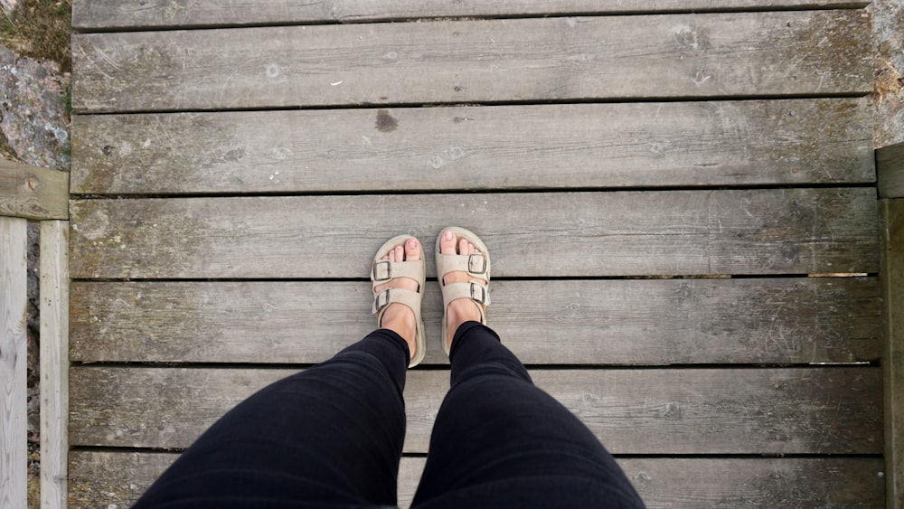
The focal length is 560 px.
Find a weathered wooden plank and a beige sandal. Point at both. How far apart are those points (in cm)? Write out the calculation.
Weathered wooden plank: pixel (585, 393), depth: about 111.0 cm
Beige sandal: pixel (400, 294), depth: about 107.2 cm
Difference across the image: about 41.6 cm
Depth difference = 111.0 - 107.2 = 3.8 cm
Total distance = sqrt(difference across the image^2 + depth difference^2) = sqrt(41.6^2 + 3.8^2) = 41.8 cm
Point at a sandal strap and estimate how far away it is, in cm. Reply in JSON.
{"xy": [463, 264], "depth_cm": 106.1}
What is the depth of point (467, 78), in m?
1.112
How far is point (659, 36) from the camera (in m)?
1.097
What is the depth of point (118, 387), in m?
1.139
